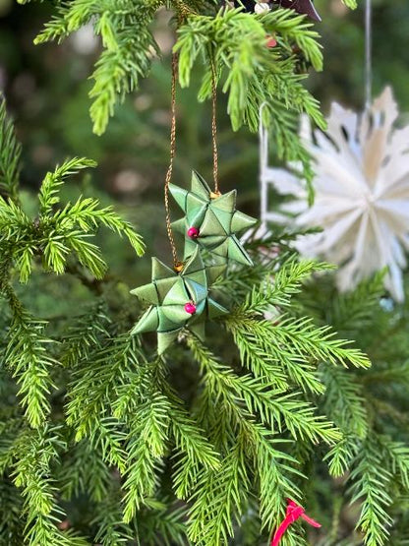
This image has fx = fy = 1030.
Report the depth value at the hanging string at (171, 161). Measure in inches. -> 21.5 in.
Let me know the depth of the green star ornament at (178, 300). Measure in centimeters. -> 52.8 cm.
